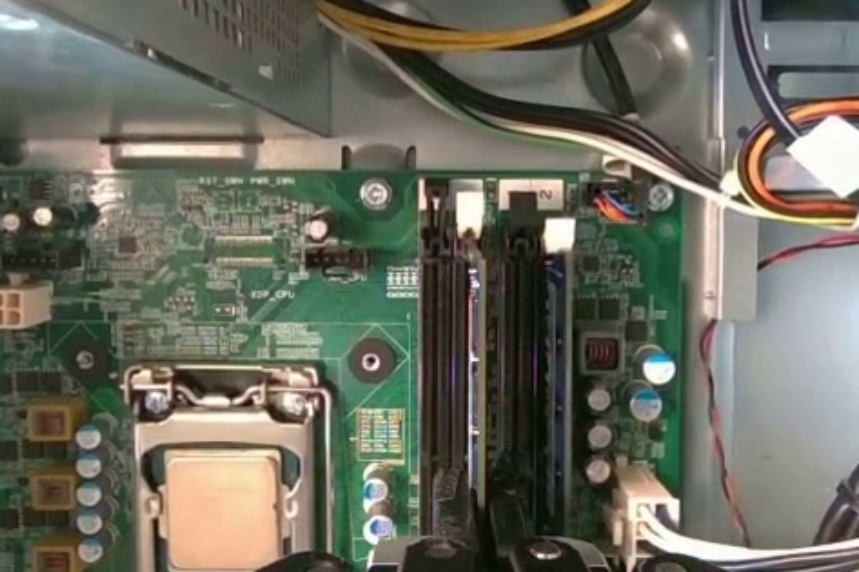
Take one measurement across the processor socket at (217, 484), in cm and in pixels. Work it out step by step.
Real span ≈ 5.0 cm
Edge pixels: (134, 490), (330, 477)
Apparent span = √((330 − 134)² + (490 − 477)²) = 196 px
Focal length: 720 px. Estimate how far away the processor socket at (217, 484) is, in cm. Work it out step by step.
Distance = focal length × real span / apparent span = 720 × 5.0 / 196 = 18.4 cm
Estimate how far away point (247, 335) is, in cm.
18.7
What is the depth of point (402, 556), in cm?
10.0
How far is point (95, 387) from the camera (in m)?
0.19
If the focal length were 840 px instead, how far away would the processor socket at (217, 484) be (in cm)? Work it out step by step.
Distance = focal length × real span / apparent span = 840 × 5.0 / 196 = 21.4 cm
